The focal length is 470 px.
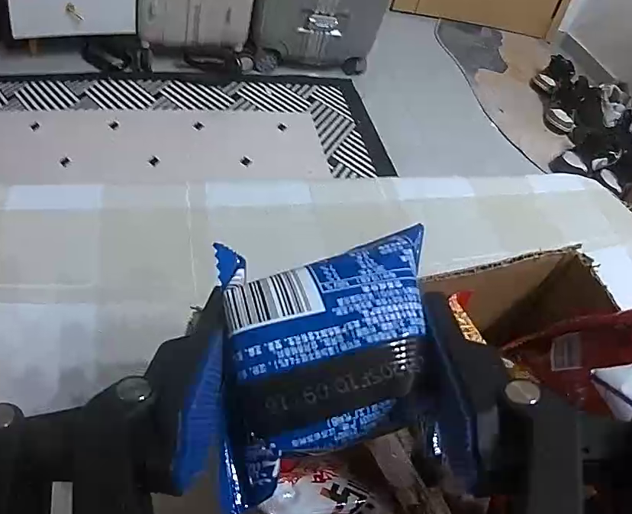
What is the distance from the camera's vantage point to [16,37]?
97.2 cm

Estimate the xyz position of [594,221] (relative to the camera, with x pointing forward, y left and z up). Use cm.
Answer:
(42.7, -28.9, 2.7)

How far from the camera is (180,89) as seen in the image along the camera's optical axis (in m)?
1.121

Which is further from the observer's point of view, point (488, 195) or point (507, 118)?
point (507, 118)

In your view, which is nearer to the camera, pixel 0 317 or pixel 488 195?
pixel 0 317

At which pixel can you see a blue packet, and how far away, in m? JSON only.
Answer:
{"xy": [324, 335], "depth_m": 0.103}

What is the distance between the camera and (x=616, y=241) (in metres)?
0.416

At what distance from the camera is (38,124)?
943mm

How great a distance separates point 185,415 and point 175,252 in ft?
0.813

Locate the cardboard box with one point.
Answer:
(542, 282)

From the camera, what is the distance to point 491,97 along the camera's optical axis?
146.1cm

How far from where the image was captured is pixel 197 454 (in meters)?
0.078

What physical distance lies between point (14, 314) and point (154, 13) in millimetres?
1031

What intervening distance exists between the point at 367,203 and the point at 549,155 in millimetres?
1201

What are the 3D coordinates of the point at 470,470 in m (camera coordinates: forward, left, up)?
(0.072, -0.026, -0.038)

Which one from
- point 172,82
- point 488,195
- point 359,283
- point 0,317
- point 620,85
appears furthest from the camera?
point 620,85

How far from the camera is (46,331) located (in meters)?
0.255

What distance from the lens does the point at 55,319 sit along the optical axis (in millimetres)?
261
